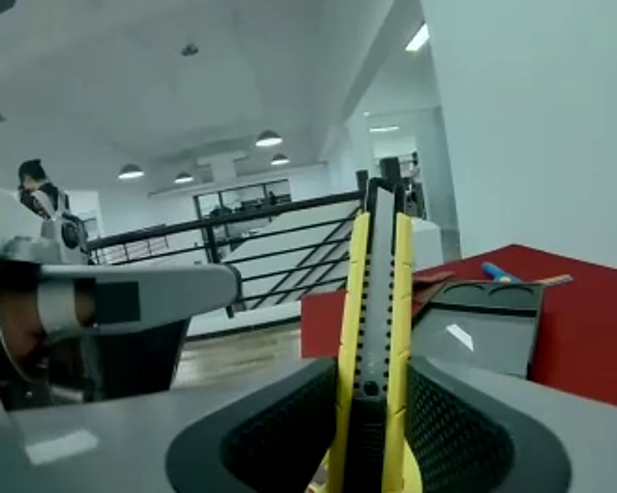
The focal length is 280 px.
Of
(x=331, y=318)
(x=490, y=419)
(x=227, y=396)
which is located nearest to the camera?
(x=490, y=419)

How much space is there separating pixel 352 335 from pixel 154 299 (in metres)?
0.097

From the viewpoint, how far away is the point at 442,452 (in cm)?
7.4

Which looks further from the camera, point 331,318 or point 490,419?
point 331,318

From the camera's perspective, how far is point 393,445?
0.095 meters

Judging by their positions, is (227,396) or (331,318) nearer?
(227,396)

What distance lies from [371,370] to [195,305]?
9.4 centimetres

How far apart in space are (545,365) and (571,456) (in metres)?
0.356

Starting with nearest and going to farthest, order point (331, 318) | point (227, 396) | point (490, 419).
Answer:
point (490, 419)
point (227, 396)
point (331, 318)

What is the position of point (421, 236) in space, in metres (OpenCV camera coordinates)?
(0.399, -0.035, 0.949)

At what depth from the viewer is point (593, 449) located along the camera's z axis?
33 millimetres

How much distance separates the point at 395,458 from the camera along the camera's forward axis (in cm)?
9.2

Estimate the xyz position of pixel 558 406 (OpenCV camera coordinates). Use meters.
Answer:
(0.062, 0.044, 0.050)

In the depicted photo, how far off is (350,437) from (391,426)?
0.055 feet

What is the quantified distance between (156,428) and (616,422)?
0.363ft

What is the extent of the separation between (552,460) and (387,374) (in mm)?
72

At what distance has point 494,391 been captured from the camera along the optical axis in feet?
0.217

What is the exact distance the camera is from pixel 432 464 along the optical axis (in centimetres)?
7.9

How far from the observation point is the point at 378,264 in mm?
121

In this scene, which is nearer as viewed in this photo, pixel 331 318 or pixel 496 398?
pixel 496 398

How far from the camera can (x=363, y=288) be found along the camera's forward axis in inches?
4.70

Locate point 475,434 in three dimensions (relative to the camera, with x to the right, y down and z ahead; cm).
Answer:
(4.1, 5.2, 5.9)

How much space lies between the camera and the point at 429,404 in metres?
0.085
